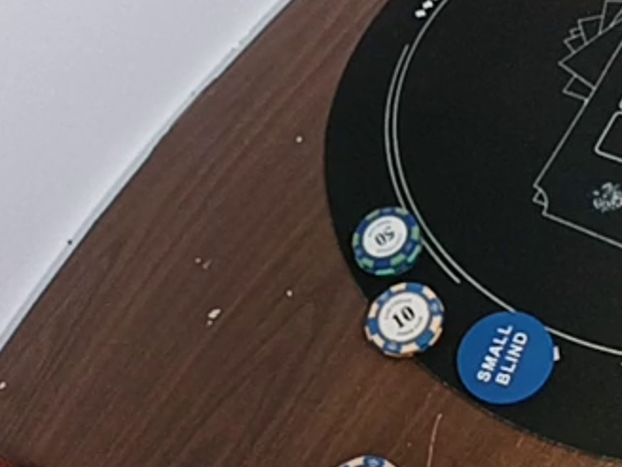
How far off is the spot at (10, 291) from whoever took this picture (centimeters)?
52.2
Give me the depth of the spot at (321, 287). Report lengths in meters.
0.379
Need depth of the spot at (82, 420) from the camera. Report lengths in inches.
16.3
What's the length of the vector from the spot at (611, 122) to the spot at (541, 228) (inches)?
3.2
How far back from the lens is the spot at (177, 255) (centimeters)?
45.0
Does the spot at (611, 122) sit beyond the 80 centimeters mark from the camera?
nope
